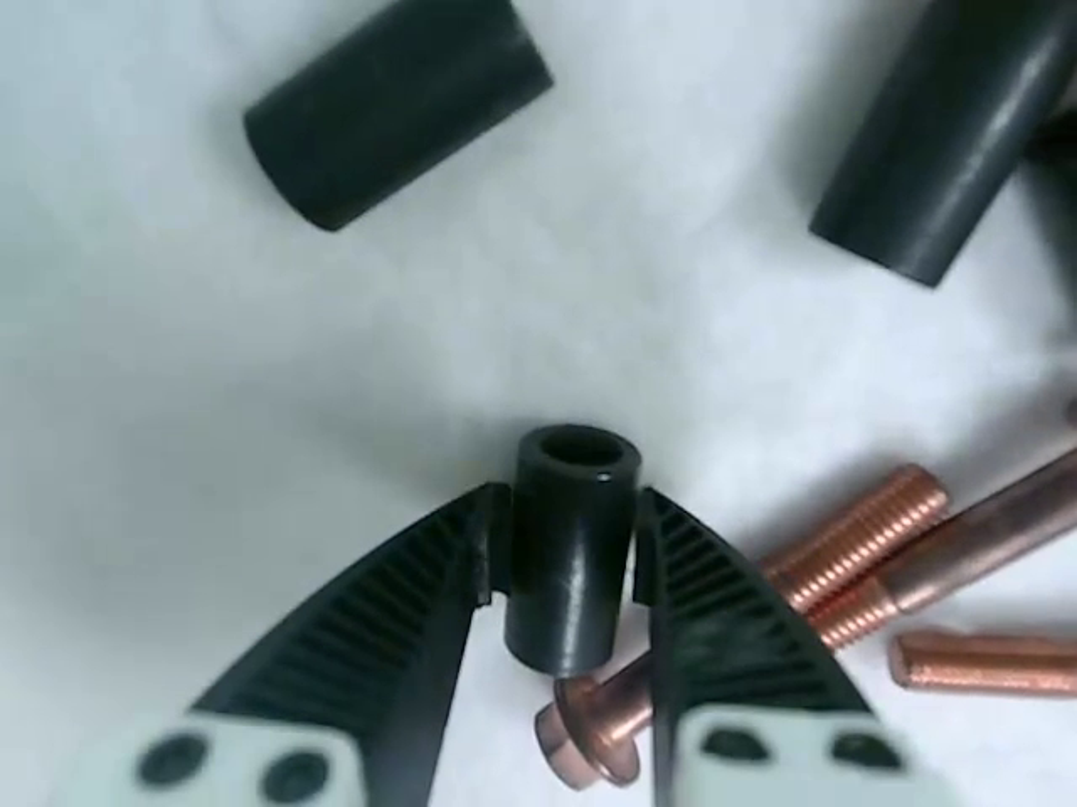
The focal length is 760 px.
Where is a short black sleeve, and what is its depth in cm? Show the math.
Location: (574, 535)
Edge pixels: (550, 674), (584, 426)
Apparent size = √((584 − 550)² + (674 − 426)²) = 250 px
True size ≈ 3.7 cm
Depth = focal length × true size / apparent size = 760 × 3.7 / 250 = 11.2 cm
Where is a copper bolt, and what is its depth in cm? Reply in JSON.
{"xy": [591, 735], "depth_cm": 11.7}
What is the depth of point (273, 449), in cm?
11.3
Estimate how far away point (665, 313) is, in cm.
10.3
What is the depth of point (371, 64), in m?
0.083
